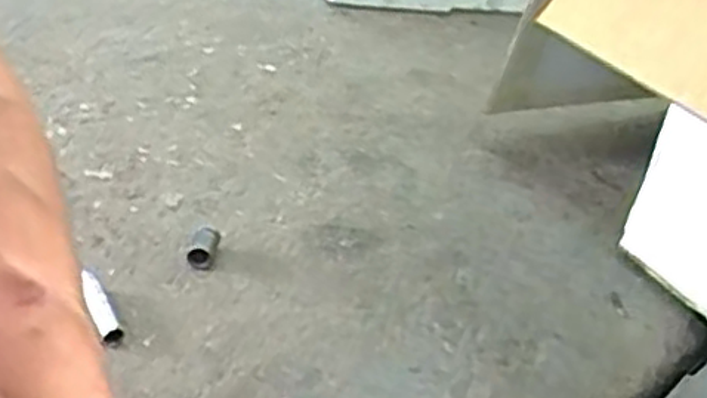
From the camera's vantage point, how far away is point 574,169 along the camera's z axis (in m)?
1.07

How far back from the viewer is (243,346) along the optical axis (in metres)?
0.74

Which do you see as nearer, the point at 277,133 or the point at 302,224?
the point at 302,224

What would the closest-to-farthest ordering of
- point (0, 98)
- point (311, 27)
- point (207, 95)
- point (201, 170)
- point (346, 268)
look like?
point (0, 98) < point (346, 268) < point (201, 170) < point (207, 95) < point (311, 27)

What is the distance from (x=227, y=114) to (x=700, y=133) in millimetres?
545

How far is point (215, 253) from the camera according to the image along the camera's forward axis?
2.745 feet

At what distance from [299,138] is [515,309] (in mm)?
372

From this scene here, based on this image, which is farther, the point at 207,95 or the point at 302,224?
the point at 207,95

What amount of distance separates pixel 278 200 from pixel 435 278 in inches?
7.84

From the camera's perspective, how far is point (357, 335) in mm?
788

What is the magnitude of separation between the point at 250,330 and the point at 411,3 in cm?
86.4

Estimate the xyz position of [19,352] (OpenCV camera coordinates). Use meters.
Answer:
(-0.137, 0.063, 0.357)

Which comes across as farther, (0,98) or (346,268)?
(346,268)

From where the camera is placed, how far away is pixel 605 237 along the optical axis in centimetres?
93.6

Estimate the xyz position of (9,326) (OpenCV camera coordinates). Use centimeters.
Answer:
(-14.3, 5.3, 36.0)

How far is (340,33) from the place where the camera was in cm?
138.1

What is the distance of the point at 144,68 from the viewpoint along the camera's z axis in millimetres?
1189

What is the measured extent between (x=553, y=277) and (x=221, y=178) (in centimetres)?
36.8

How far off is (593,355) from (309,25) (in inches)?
30.61

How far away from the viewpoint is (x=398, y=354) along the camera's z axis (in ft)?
2.52

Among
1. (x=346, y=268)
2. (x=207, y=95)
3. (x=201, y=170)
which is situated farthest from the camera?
(x=207, y=95)

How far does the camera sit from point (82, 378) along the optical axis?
36.3 centimetres

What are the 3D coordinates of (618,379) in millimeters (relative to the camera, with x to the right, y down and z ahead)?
(233, 159, 786)
